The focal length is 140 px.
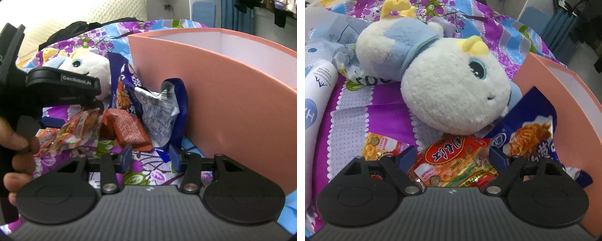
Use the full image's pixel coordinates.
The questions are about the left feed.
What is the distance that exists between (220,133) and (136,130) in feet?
0.357

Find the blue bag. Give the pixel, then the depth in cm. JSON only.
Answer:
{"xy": [167, 119], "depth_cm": 13.1}

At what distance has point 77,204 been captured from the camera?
41 millimetres

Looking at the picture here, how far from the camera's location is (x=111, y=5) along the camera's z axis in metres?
1.303

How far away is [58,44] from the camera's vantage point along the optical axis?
1.360 ft

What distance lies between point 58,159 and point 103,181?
5.99 inches

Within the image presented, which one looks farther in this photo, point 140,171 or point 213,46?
point 213,46

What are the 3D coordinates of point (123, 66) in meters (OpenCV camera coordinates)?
(-0.041, -0.073, 0.197)

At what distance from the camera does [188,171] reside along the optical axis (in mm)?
71

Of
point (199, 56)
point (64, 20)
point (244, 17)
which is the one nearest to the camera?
point (199, 56)

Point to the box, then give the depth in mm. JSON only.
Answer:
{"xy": [232, 89], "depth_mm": 78}

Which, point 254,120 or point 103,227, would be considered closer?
point 103,227

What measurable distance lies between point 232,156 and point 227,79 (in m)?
0.066

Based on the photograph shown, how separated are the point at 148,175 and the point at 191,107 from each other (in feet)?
0.291

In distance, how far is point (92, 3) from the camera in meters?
1.183

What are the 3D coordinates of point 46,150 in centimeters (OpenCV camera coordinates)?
(-17.0, 5.9, 17.1)

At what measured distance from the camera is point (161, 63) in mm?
163

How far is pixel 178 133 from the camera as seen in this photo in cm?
13.6

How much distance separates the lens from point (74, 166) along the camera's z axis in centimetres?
7.6
